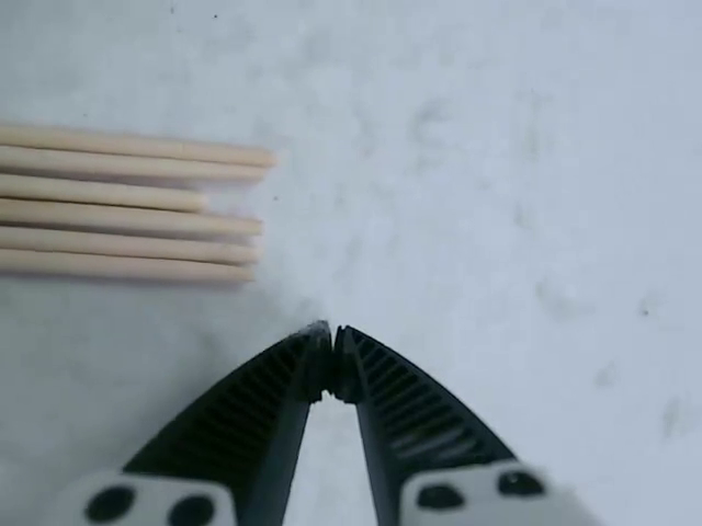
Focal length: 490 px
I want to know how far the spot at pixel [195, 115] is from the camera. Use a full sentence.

The picture puts the spot at pixel [195, 115] at a depth of 14.2 centimeters.

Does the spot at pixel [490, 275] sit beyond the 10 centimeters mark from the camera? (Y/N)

Y

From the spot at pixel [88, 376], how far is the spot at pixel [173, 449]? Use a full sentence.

The distance of the spot at pixel [88, 376] from the spot at pixel [173, 449] is about 5.1 centimeters.

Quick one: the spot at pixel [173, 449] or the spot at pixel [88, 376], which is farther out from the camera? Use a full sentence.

Comparing the spot at pixel [88, 376] with the spot at pixel [173, 449], the object at greater depth is the spot at pixel [88, 376].

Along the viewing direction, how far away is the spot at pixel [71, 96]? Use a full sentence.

The depth of the spot at pixel [71, 96] is 13.1 centimeters.

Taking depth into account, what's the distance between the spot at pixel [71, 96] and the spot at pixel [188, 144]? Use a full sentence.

The direct distance between the spot at pixel [71, 96] and the spot at pixel [188, 144] works out to 3.1 centimeters.

